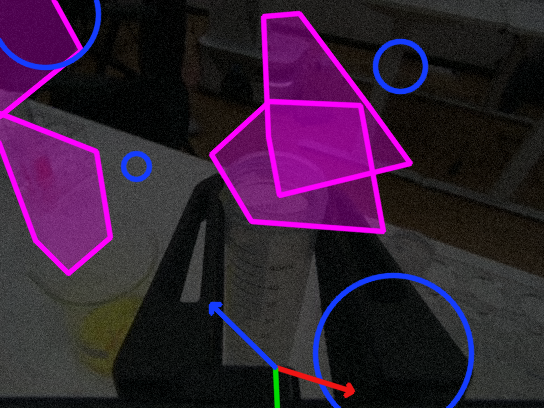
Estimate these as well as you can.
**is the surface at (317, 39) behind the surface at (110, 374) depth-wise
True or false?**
True

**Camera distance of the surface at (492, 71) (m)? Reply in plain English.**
From the lens, the surface at (492, 71) is about 2.9 meters away.

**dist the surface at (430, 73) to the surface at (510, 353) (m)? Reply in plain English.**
From the surface at (430, 73) to the surface at (510, 353) it is 2.8 meters.

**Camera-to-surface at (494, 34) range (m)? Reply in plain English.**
The scene depth at the surface at (494, 34) is 2.7 meters.

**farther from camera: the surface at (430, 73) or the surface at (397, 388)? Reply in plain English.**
Comparing the surface at (430, 73) with the surface at (397, 388), the object at greater depth is the surface at (430, 73).

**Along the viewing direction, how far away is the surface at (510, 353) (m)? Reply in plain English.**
The range from the camera to the surface at (510, 353) is 0.3 meters.

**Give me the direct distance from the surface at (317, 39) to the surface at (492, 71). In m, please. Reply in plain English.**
Between the surface at (317, 39) and the surface at (492, 71), the distance is 1.3 meters.

